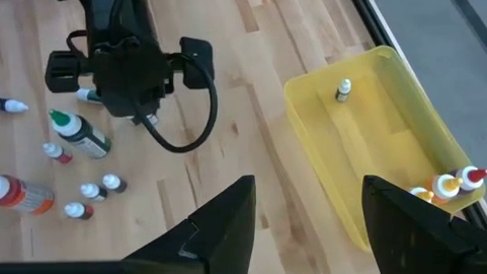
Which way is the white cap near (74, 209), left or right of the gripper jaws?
Left, no doubt.
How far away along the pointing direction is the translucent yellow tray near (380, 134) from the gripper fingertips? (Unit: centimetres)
About 38.8 centimetres, forward only.
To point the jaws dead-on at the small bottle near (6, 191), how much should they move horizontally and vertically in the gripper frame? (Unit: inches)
The alignment correction needed for the small bottle near (6, 191) in the tool frame is 12.7 inches to the left and 5.1 inches down.
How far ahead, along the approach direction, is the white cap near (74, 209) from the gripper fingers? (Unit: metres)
0.251 metres more.
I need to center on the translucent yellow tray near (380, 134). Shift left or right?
Right for the translucent yellow tray near (380, 134).
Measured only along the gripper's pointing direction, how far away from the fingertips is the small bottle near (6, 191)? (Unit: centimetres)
Looks like 22.3 centimetres.
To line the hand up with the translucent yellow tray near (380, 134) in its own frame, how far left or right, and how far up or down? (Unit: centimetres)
The gripper should go 13.8 centimetres to the right and 12.3 centimetres down.
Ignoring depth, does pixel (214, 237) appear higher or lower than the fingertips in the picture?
Pixel (214, 237) is lower in the picture.
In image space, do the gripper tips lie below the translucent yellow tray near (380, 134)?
Yes.
